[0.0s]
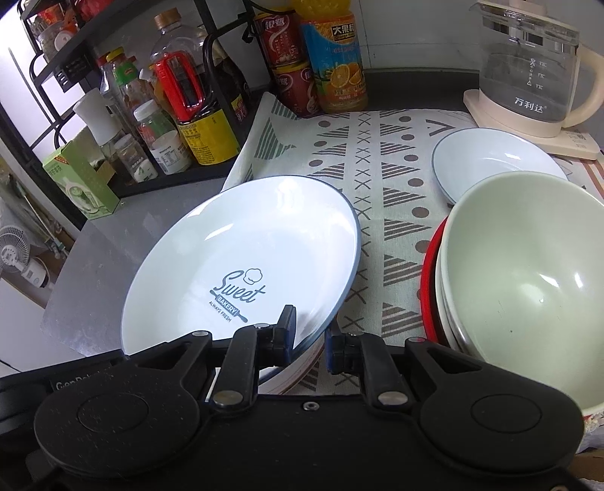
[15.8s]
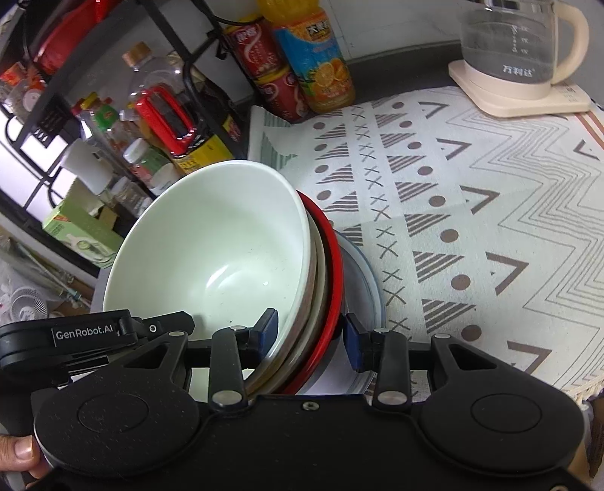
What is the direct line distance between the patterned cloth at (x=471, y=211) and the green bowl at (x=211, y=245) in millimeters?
approximately 240 millimetres
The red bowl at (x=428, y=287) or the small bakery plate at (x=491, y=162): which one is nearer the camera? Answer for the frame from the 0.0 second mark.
the red bowl
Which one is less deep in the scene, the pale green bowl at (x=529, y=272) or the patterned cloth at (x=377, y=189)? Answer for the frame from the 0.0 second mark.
the pale green bowl
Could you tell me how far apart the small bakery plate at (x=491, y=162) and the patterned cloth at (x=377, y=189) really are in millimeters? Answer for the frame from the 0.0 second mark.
approximately 153 millimetres
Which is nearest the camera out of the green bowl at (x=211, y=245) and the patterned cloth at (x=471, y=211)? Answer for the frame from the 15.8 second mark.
the green bowl
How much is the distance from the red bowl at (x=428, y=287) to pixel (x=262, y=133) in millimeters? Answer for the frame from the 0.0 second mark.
approximately 307 millimetres
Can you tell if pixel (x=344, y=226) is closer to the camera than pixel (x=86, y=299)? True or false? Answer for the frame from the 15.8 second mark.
true
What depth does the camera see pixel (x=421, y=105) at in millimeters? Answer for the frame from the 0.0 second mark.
approximately 382 millimetres
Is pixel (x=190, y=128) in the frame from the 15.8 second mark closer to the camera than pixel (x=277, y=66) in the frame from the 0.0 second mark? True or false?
true
